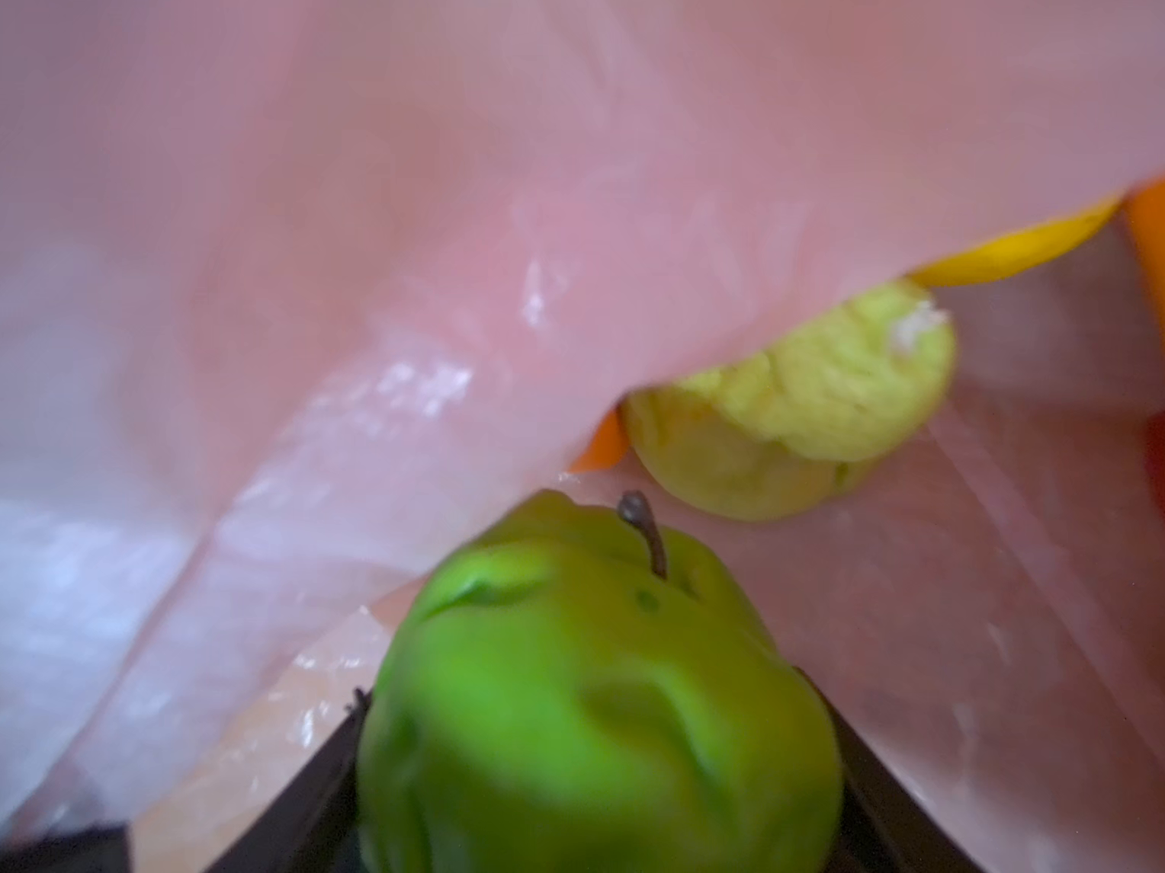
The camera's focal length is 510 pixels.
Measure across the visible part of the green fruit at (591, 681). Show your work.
Physical size ~ 5.7 cm
Opposite edges: (377, 681), (808, 681)
Apparent size = 808 - 377 = 431 px
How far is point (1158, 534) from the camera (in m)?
0.126
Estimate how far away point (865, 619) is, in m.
0.143
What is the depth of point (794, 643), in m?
0.147
